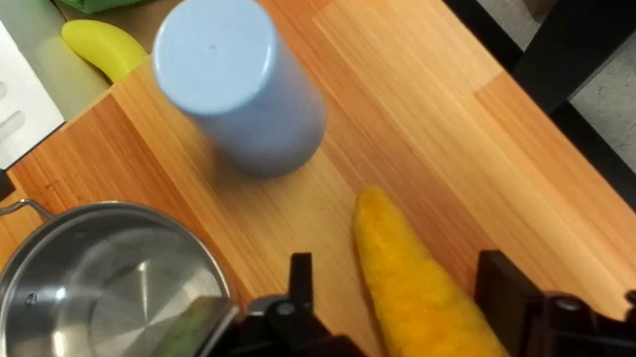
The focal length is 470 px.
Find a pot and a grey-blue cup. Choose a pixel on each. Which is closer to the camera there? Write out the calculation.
Pot: pixel (35, 341), depth ≈ 18.1 cm
Grey-blue cup: pixel (259, 99), depth ≈ 14.2 cm
Depths: 14.2 < 18.1
Answer: grey-blue cup
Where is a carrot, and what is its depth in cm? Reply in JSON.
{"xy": [423, 303], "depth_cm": 15.8}
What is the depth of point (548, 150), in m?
0.192
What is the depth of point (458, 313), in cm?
15.4
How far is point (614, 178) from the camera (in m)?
0.782
